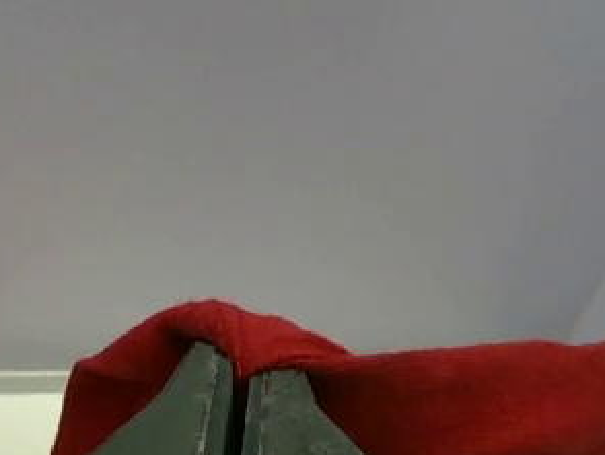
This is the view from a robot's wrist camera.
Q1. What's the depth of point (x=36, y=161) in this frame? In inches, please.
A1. Roughly 28 in from the viewpoint.

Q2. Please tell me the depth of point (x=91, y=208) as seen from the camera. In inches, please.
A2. Approximately 30 in.

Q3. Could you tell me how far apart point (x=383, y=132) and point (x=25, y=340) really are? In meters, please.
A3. They're about 0.42 m apart.

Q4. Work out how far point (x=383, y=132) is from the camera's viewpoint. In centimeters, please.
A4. Roughly 82 cm.

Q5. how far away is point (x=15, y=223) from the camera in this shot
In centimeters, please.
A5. Estimated at 73 cm.

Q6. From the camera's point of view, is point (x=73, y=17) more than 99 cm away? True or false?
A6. False

